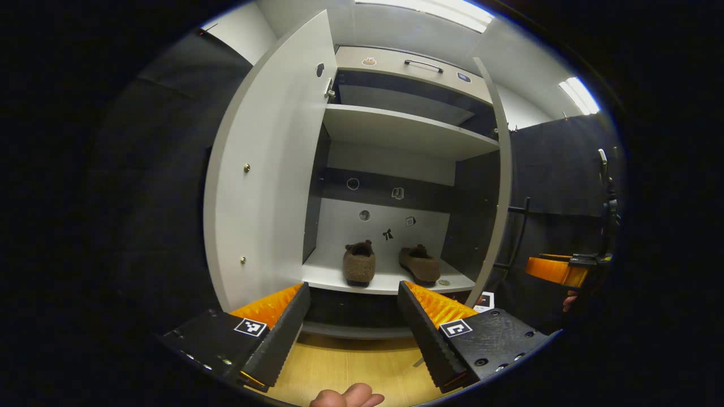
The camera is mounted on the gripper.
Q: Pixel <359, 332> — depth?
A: 0.37m
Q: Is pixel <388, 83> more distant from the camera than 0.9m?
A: no
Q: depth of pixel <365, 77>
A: 0.37m
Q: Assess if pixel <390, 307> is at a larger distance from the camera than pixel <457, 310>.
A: yes
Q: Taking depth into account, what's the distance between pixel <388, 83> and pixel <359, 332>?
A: 0.77m
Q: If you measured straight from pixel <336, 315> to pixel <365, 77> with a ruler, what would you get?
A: 0.76m
